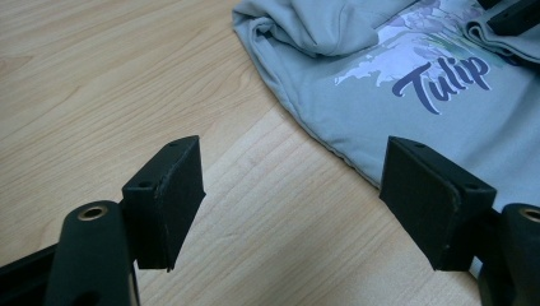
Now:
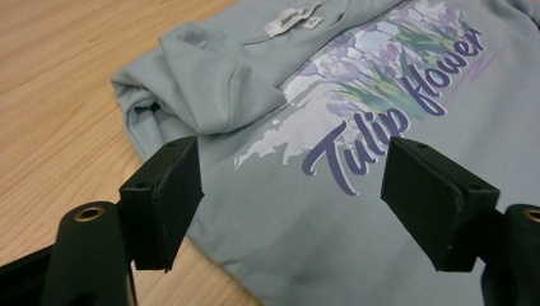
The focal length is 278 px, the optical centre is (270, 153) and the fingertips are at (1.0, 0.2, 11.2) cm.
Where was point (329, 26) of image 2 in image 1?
out of view
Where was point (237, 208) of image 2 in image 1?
[338, 111]
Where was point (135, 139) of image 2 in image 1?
[254, 53]
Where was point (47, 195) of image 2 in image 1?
[181, 85]
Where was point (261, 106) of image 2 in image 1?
[360, 40]
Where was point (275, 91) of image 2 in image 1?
[372, 30]
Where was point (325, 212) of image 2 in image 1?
[412, 122]
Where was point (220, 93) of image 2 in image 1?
[331, 22]
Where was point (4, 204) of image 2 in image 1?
[149, 88]
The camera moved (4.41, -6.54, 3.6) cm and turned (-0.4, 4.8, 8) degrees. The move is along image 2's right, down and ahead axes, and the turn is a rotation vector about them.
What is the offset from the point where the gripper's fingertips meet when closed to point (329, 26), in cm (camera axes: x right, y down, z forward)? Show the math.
Match in image 1: out of view, so can't triangulate
Estimated depth ≈ 21.7 cm
Right of the camera = (x - centre x) · depth / focal length = (329 - 270) · 21.7 / 278 = 4.6 cm
Down from the camera = (y - centre y) · depth / focal length = (26 - 153) · 21.7 / 278 = -9.9 cm
Offset = (right, down, depth) - fingertips = (4.6, -9.9, 21.7) - (1.0, 0.2, 11.2) = (3.6, -10.1, 10.5) cm
Between the fingers? no
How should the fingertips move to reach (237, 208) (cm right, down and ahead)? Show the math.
Match in image 1: (338, 111)
Lens distortion: small
With the camera's turn undone = (338, 111) rotated by (0.4, -4.8, -8) degrees = (307, 102)
Disparity in y = 102 - 208 = -106 px
Pixels from centre = 102 - 153 = -51 px
Depth = (focal length · move down - pixels from centre · move ahead) / disparity = (278 · (-6.54) - (-51) · 3.6) / (-106) = (-1818.12 - (-183.6)) / (-106) = -1634.52 / (-106) = 15.4 cm
Right of the camera = (x - centre x) · depth / focal length = (237 - 270) · 15.4 / 278 = -1.8 cm
Down from the camera = (y - centre y) · depth / focal length = (208 - 153) · 15.4 / 278 = 3.0 cm
Offset = (right, down, depth) - fingertips = (-1.8, 3.0, 15.4) - (1.0, 0.2, 11.2) = (-2.8, 2.8, 4.2) cm
Between the fingers? no
